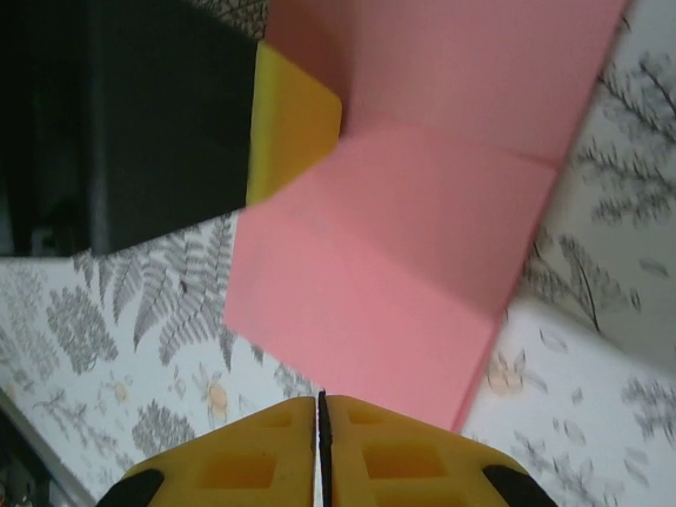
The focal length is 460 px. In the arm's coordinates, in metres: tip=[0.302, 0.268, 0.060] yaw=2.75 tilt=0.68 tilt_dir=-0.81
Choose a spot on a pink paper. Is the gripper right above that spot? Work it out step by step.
Pink paper: at (375, 271)
Where the gripper would land: (420, 338)
Offset right in the picture ≈ -0.014 m
Offset up in the picture ≈ 0.018 m
Picture right, in the arm's axes = (cos(yaw), sin(yaw)) = (cos(2.75), sin(2.75)) = (-0.924, 0.382)
Picture up, in the arm's axes = (-sin(yaw), cos(yaw)) = (-0.382, -0.924)
Move = offset right × picture right + offset up × picture up = -0.014 × (-0.924, 0.382) + 0.018 × (-0.382, -0.924) = (0.006, -0.022) m
Target = tip + move = (0.302, 0.268) + (0.006, -0.022) = (0.308, 0.246) m
Distance to move = √(0.006² + (-0.022)²) = 0.023 m
Lined up (within 0.02 m)? 0.023 ≥ 0.02, so no
